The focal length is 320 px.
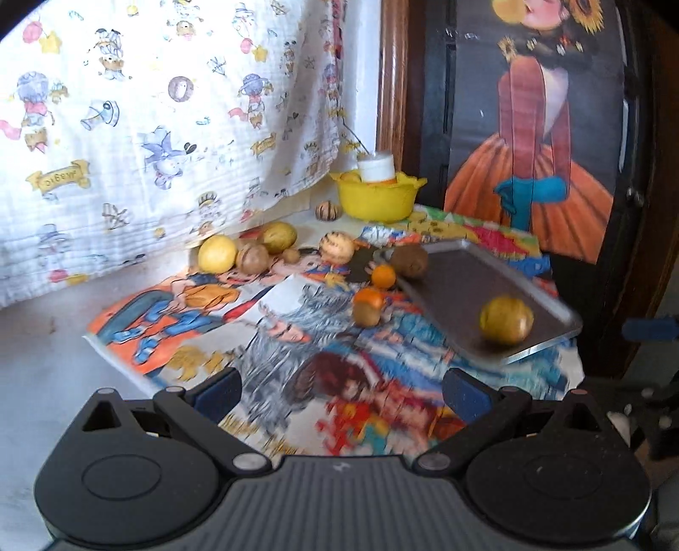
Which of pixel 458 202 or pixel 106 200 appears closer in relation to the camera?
pixel 106 200

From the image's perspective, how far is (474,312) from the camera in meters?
0.37

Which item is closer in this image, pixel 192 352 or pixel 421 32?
pixel 192 352

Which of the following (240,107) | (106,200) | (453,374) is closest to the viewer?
(453,374)

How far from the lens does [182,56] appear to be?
0.833ft

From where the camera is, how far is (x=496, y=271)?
1.535 ft

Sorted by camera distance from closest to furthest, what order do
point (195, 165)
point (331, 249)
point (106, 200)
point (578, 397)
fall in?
point (578, 397)
point (106, 200)
point (195, 165)
point (331, 249)

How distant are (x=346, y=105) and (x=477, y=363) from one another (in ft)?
2.34

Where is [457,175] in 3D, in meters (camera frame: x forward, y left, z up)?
(0.922, -0.373, 0.384)

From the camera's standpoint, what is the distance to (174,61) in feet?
0.81

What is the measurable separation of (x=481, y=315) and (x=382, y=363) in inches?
4.88

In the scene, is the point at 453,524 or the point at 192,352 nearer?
the point at 453,524

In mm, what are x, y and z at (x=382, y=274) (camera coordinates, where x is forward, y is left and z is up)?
(408, -52, 26)

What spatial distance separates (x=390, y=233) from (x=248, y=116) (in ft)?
1.13

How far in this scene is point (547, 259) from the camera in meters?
0.49

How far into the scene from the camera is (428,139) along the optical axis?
2.970 ft

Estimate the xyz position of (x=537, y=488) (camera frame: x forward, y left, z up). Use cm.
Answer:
(4.3, -3.7, -3.7)

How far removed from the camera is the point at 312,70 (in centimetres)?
51.8

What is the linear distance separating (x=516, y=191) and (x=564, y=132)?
10.78 inches

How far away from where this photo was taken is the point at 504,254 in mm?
525

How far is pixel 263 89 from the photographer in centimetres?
37.8

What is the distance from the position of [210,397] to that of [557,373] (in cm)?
31.6

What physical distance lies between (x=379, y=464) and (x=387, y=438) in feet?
0.54
